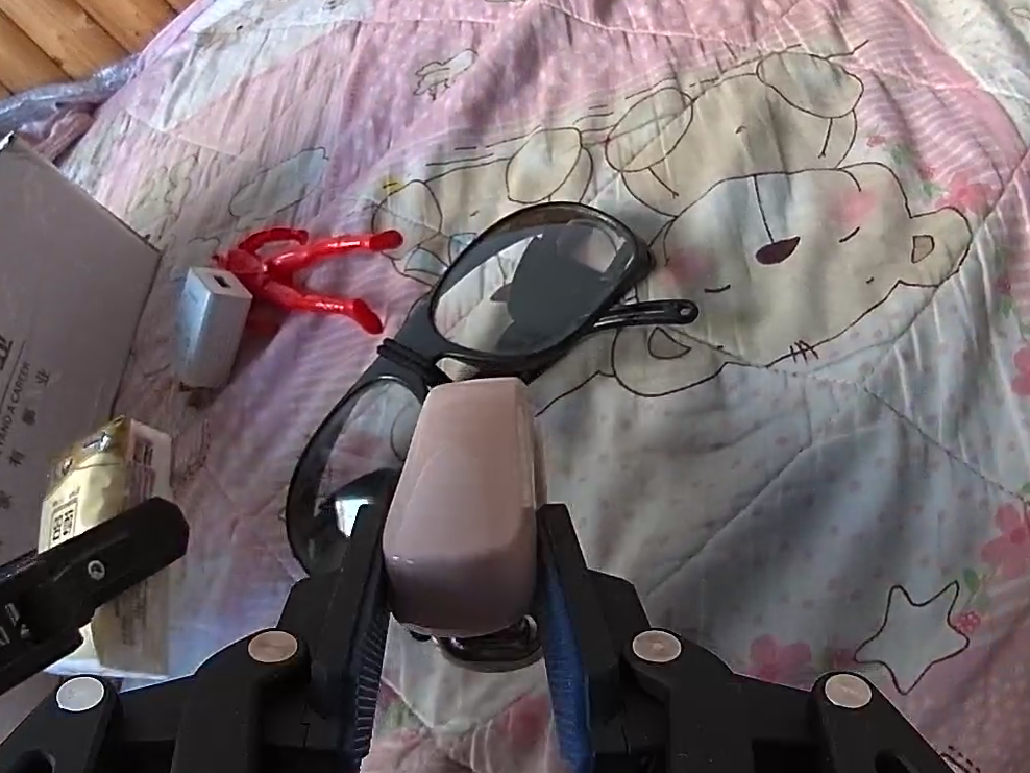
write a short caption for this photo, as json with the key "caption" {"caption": "a robot gripper at work over a cartoon bedspread scattered with small items"}
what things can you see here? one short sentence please there's a pair of dark-framed glasses, a red figure, a white usb charger, a yellowish packet, a box and a pale pink object on a cartoon bedspread.
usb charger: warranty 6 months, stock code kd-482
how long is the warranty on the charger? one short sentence the charger's warranty is 6 months.
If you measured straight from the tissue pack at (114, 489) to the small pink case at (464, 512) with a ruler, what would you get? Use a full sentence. As the crow flies, the tissue pack at (114, 489) to the small pink case at (464, 512) is 4.5 in.
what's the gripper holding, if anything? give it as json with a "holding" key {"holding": "a smooth pale pink object with rounded edges"}
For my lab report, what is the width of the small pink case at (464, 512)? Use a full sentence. The width across the small pink case at (464, 512) works out to 1.0 in.
